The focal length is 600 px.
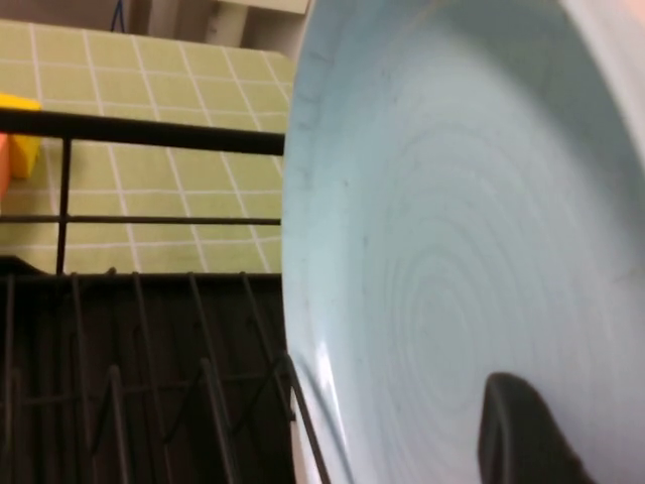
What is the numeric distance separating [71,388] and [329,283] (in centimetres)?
12.8

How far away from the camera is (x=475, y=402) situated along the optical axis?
15.2 centimetres

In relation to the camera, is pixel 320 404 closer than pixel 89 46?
Yes

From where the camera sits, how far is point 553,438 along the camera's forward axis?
92 millimetres

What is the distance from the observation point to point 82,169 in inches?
15.71

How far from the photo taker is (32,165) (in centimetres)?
38.0

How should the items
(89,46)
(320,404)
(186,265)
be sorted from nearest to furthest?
(320,404) < (186,265) < (89,46)

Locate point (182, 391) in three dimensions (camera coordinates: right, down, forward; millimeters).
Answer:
(-60, 65, 278)

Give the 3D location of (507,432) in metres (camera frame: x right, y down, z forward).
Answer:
(0.030, 0.028, 0.093)

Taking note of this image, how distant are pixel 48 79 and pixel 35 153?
70mm

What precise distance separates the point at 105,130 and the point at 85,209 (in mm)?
135

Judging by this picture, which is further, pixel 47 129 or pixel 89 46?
pixel 89 46

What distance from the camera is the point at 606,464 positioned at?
0.112 m

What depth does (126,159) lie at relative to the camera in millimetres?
417

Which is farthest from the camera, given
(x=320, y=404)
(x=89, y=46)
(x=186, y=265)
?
(x=89, y=46)

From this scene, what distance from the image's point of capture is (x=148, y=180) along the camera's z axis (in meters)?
0.410

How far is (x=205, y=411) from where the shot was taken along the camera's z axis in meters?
0.272

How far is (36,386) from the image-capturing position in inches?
10.35

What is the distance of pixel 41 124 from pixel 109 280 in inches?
3.54

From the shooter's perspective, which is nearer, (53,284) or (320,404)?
(320,404)

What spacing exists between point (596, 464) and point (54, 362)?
0.232 m

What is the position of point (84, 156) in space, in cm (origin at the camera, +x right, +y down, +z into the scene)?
(-15.3, -6.2, 40.7)

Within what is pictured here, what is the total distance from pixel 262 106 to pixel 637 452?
1.364ft
